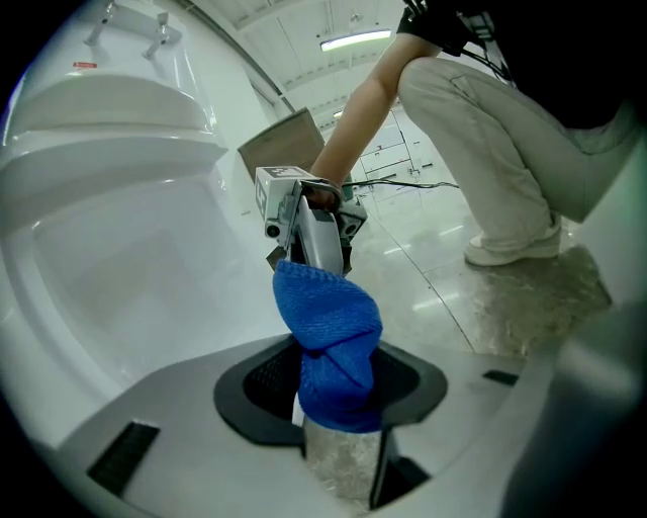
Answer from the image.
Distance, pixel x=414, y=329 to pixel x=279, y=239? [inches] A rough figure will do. ~11 inches
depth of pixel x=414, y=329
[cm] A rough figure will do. It's 24 centimeters away.
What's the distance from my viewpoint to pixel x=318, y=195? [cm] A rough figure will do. The camera is 17 centimeters from pixel x=318, y=195.
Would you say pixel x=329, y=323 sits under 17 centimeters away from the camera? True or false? true
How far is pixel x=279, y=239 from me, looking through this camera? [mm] Looks like 203 millimeters.
